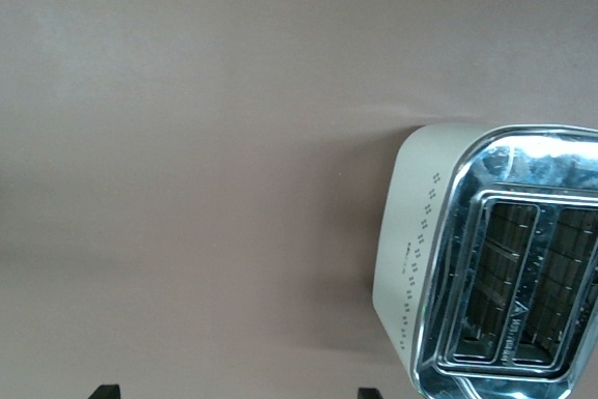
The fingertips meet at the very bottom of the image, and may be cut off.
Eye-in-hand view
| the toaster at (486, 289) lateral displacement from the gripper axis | 8 inches right |
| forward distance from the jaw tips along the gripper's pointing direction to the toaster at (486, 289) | 8 inches |
